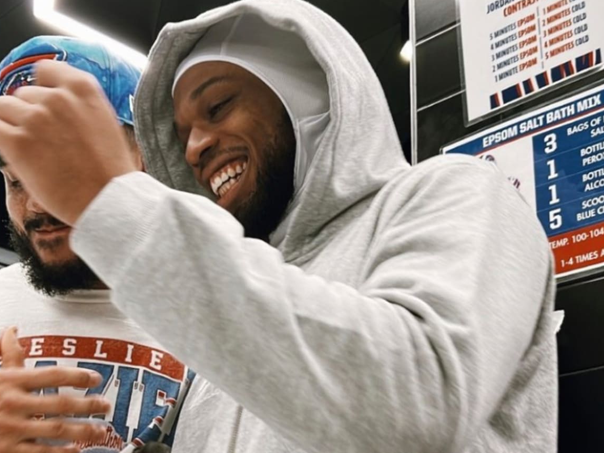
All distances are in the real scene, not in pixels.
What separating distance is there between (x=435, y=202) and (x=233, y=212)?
44 cm

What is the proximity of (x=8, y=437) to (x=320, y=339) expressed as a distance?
51 centimetres

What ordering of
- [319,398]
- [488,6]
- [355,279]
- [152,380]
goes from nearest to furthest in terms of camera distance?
[319,398] → [355,279] → [152,380] → [488,6]

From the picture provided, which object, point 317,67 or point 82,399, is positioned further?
point 317,67

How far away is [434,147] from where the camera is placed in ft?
5.35

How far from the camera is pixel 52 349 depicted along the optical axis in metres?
1.16

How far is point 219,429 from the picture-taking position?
83 cm

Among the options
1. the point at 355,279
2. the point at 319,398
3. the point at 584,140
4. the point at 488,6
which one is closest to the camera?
the point at 319,398

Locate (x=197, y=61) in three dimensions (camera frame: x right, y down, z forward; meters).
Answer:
(-0.17, -0.27, 1.22)

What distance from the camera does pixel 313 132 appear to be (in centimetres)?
113

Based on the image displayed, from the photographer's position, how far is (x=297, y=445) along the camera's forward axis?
0.68 meters

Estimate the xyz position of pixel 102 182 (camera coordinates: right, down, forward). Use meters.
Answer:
(-0.16, -0.04, 0.60)

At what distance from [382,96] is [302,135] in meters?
0.14

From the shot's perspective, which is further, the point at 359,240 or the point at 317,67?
the point at 317,67

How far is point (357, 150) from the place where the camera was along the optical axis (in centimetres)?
101

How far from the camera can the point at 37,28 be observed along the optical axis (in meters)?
3.51

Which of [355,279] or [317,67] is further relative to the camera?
[317,67]

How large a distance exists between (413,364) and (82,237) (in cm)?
27

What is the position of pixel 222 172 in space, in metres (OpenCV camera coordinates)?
(-0.12, -0.08, 1.15)

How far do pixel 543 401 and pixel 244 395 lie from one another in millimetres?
374

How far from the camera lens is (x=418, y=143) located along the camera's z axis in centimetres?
166

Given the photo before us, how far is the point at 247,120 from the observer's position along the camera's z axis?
116 centimetres

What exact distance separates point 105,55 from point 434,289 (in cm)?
101
